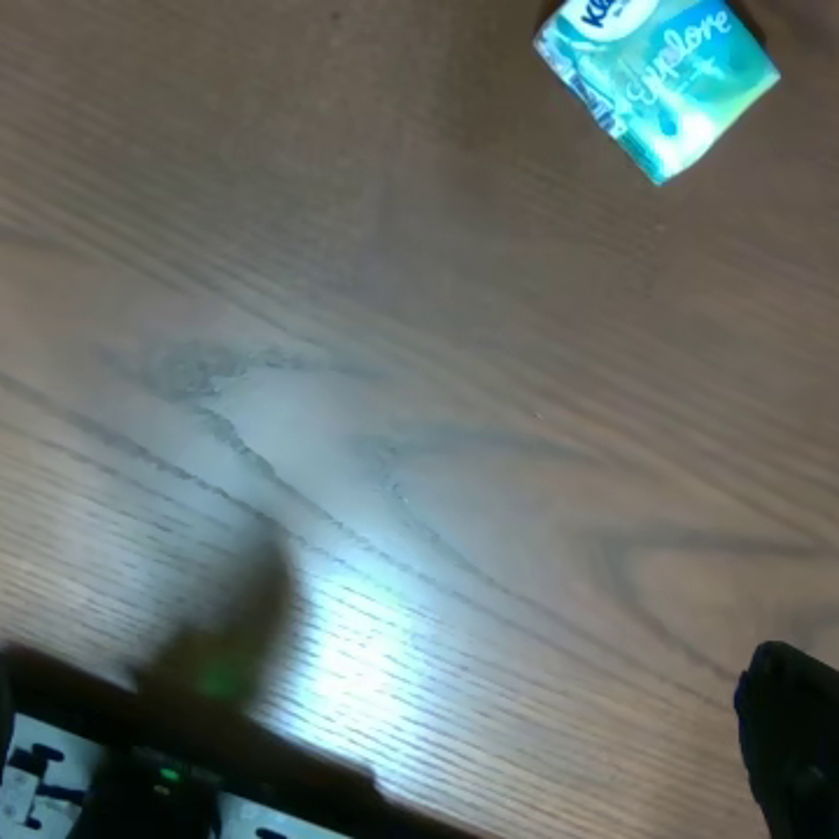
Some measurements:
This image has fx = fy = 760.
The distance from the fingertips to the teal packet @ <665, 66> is 26cm.
